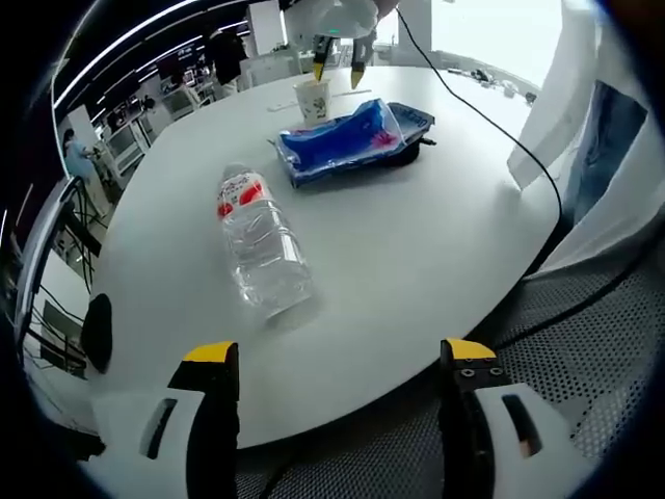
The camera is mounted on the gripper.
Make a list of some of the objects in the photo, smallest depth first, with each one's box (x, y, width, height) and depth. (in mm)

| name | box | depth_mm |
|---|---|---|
| clear plastic bottle | [217, 164, 96, 154] | 136 |
| blue plastic packet | [274, 99, 160, 88] | 230 |
| paper cup | [294, 79, 36, 47] | 308 |

